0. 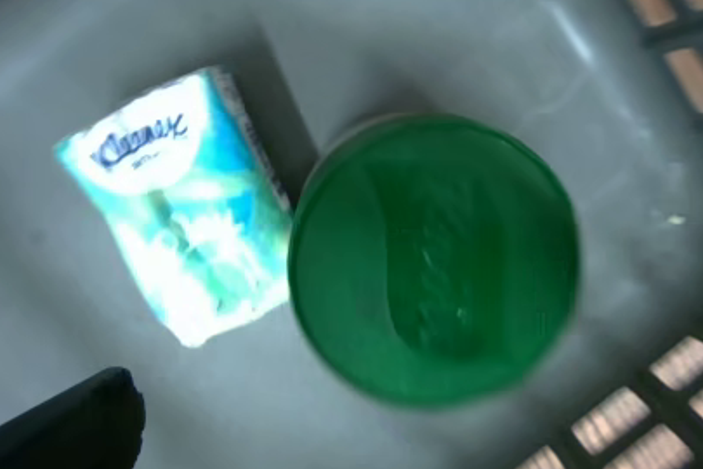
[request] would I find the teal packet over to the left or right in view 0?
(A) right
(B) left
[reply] (B)
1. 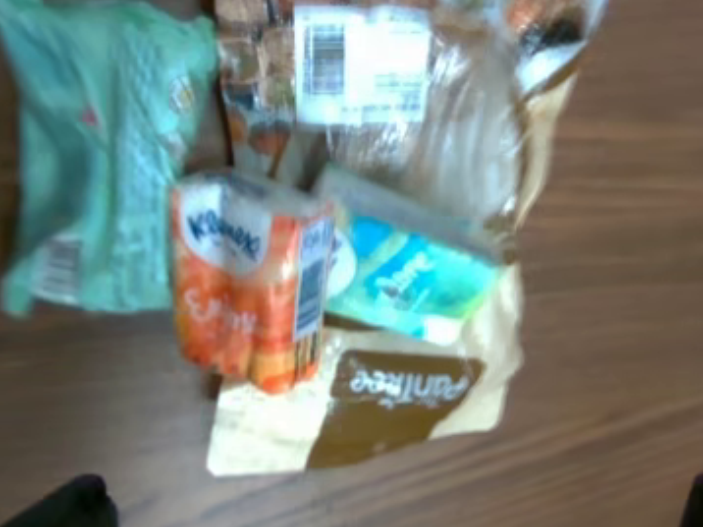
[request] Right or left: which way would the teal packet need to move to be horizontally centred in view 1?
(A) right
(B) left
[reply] (A)
